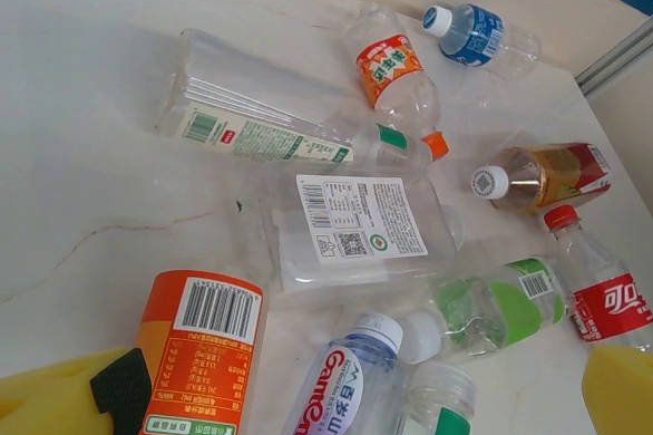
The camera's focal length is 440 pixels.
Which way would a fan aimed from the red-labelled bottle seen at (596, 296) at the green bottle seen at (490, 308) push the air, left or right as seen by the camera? left
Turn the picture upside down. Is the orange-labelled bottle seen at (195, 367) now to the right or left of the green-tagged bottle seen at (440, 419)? right
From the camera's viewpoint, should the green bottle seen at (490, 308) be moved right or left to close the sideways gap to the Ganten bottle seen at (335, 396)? left
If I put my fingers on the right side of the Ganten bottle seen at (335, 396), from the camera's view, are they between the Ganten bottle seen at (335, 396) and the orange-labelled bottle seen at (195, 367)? no
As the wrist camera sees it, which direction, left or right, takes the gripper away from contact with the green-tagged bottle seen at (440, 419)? left
